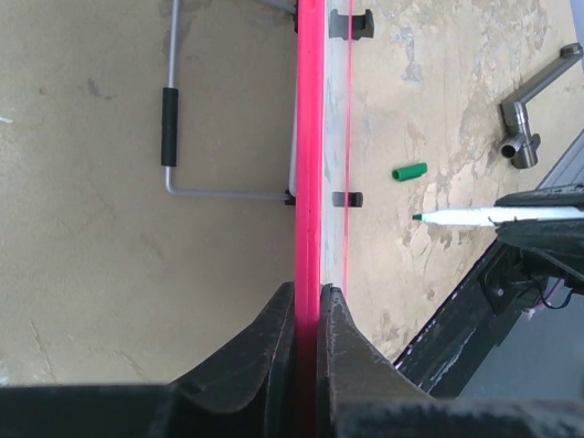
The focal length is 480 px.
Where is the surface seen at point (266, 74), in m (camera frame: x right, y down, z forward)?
(-0.019, -0.114, 0.376)

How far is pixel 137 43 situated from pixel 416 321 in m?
0.382

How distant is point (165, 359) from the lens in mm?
354

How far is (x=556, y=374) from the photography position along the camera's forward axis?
0.709 meters

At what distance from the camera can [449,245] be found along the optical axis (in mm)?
532

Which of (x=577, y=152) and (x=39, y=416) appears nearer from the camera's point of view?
(x=39, y=416)

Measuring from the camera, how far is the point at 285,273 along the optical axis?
40.6 cm

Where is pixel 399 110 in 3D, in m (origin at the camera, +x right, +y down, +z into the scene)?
(0.107, -0.107, 0.462)

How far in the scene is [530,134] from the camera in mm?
560

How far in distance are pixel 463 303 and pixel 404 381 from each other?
52.0 cm

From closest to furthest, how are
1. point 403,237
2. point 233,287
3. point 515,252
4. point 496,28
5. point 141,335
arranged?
point 141,335, point 233,287, point 403,237, point 496,28, point 515,252

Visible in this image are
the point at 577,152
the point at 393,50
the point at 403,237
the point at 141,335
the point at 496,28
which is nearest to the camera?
the point at 141,335

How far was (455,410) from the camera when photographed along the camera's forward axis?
0.104ft

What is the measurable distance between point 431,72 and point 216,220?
0.919 feet

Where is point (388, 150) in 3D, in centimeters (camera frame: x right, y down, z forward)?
(9.5, -6.7, 45.9)

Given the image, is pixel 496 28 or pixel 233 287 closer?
pixel 233 287

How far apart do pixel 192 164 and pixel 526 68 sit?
1.541 feet

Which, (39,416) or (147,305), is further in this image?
(147,305)

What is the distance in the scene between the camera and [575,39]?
65.3 centimetres

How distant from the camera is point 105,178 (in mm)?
319

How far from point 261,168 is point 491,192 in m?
0.330

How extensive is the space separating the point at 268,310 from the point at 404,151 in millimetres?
386

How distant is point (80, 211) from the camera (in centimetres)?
31.2
